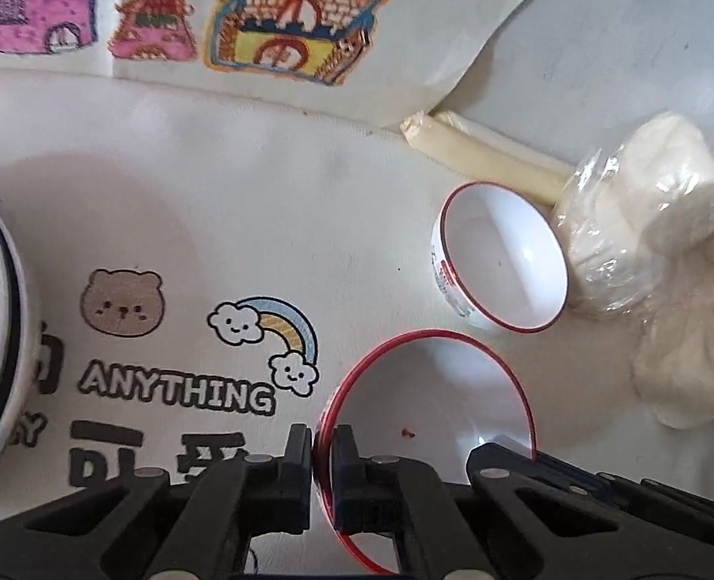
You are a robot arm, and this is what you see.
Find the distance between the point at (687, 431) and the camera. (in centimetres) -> 33.1 cm.
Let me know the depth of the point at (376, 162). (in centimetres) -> 29.2 cm.
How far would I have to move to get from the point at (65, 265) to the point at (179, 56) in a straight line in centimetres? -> 12.8 cm.
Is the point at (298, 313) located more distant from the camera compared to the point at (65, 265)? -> Yes.
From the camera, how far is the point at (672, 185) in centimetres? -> 22.3 cm.
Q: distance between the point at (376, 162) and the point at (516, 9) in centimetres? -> 12.3 cm.
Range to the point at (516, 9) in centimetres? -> 22.8 cm.
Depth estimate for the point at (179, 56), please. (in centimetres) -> 24.3 cm.
